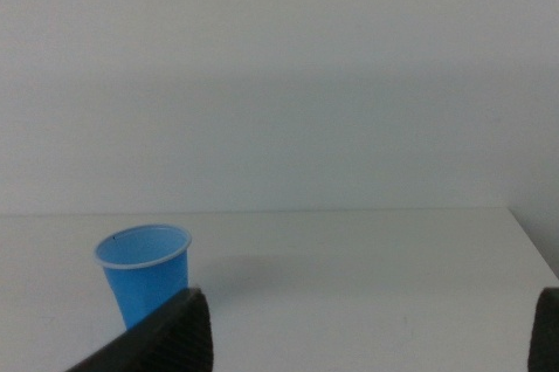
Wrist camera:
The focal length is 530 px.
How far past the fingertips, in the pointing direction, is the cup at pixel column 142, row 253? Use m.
Roughly 0.298m
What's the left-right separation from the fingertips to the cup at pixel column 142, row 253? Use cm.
17.6cm to the left
